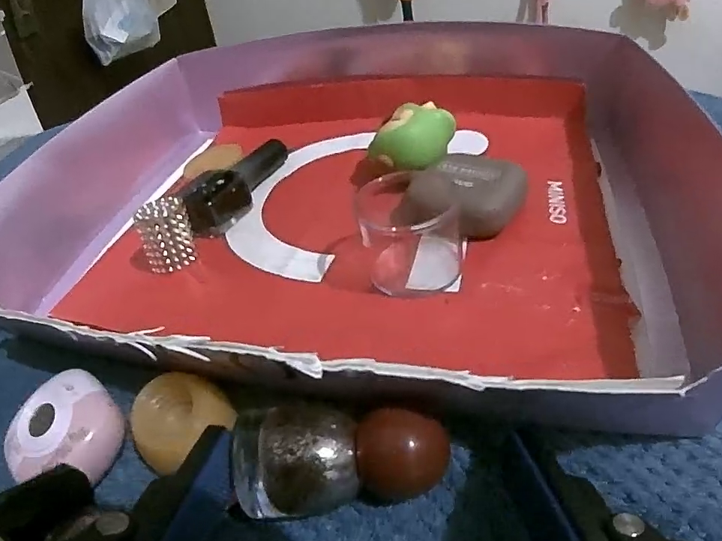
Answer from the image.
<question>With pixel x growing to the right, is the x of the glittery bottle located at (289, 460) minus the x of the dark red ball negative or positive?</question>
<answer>negative</answer>
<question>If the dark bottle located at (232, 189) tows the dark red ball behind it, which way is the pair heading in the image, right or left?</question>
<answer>left</answer>
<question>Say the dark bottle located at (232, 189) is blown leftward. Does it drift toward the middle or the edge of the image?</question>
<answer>the edge</answer>
